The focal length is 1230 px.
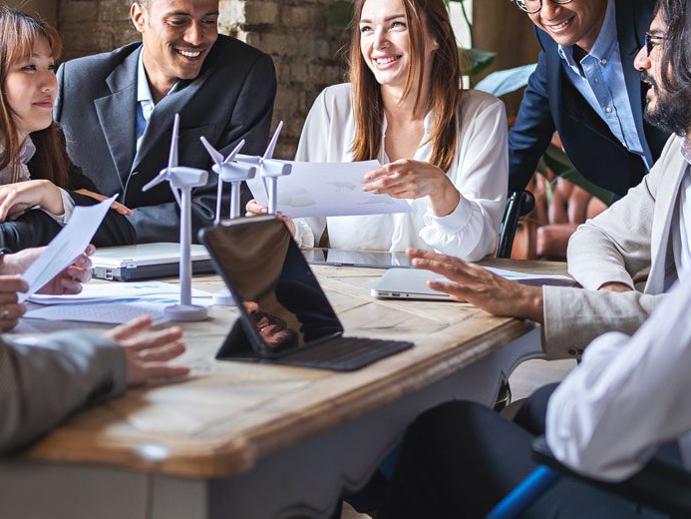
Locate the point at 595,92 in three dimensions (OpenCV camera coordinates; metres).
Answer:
(0.74, -0.50, 3.70)

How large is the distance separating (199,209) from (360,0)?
77 centimetres

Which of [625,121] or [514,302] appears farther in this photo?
[625,121]

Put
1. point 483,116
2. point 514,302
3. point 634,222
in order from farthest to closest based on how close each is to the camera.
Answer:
point 483,116
point 634,222
point 514,302

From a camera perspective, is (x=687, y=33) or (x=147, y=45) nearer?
(x=687, y=33)

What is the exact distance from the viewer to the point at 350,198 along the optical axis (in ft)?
9.10

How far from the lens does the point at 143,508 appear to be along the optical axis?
50.9 inches

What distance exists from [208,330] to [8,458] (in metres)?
0.72

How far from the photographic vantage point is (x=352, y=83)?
142 inches

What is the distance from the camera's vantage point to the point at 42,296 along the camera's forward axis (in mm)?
2213

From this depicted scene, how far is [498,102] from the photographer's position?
349 cm

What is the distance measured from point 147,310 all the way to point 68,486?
2.76 ft

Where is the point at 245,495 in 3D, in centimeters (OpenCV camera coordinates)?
(-11, 26, 136)

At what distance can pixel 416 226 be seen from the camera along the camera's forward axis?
3.44 meters

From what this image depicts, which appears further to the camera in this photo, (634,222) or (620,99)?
(620,99)

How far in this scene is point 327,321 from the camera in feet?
6.38

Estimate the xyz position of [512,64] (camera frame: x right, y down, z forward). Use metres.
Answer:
(1.16, -1.37, 8.69)

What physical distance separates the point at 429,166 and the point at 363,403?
59.3 inches

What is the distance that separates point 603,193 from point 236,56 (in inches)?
87.7

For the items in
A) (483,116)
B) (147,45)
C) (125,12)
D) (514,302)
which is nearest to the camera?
(514,302)

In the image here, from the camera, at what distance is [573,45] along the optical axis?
3.63m

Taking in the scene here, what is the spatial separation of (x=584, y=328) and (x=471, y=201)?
1.08 meters

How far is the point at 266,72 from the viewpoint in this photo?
4187 millimetres
